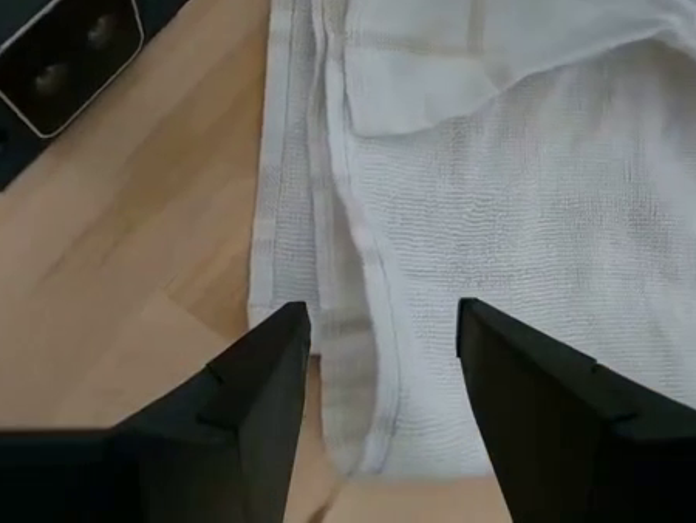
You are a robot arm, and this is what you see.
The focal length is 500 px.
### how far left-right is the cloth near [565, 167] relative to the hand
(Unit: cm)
8.2 centimetres to the right, approximately.

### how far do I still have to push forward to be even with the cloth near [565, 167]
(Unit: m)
0.104 metres in the pointing direction.

